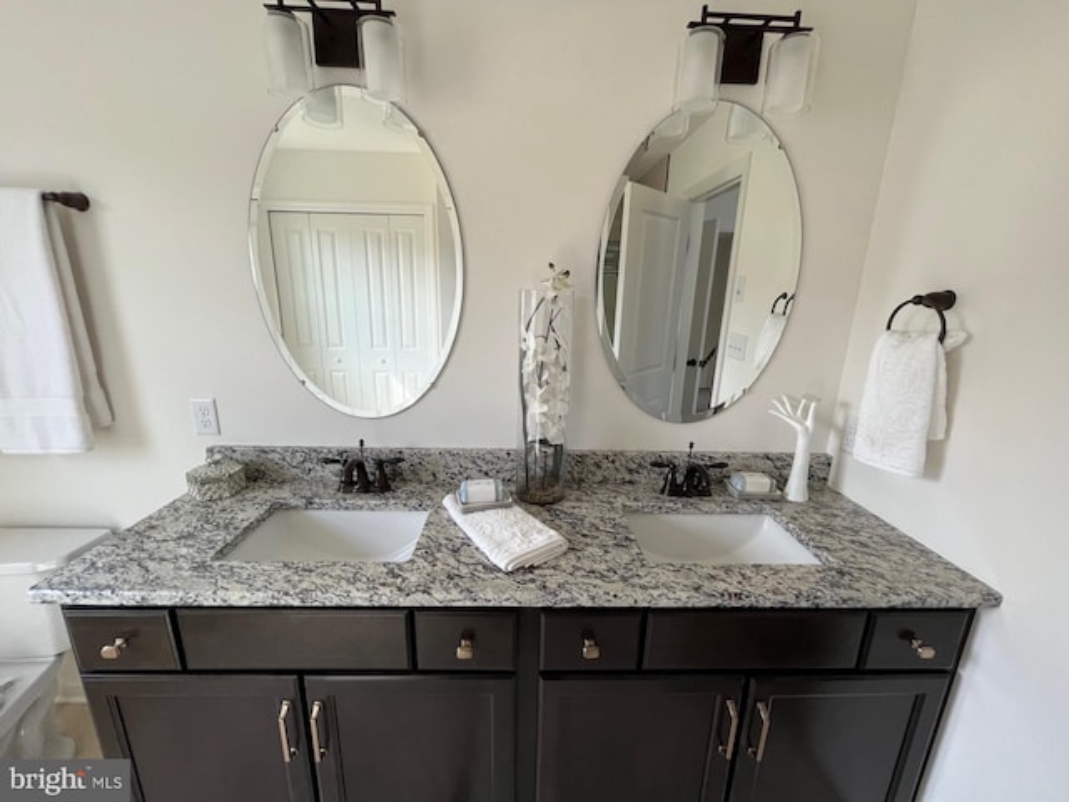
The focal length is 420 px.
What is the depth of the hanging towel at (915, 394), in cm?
107.0
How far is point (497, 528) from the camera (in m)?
1.056
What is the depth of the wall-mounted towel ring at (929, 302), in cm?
104.1
